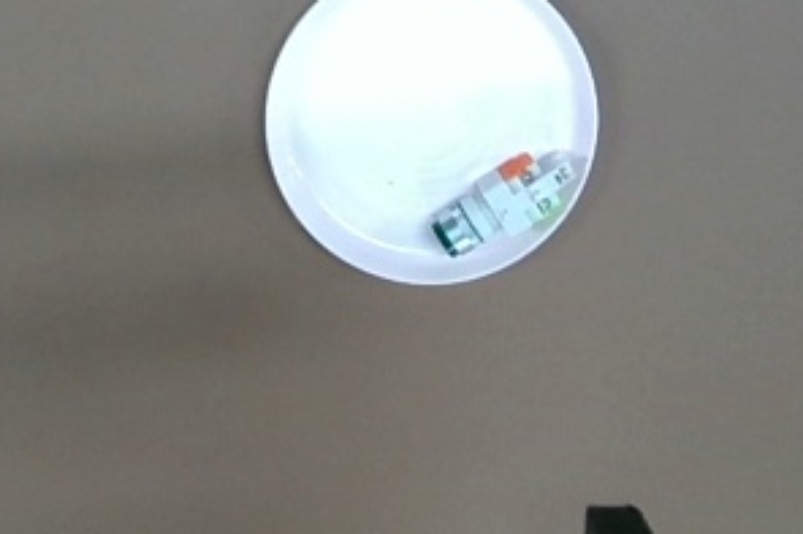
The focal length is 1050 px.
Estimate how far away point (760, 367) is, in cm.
62.0
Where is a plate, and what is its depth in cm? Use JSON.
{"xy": [432, 69], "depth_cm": 59.4}
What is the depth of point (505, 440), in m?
0.632
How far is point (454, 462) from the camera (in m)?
0.634
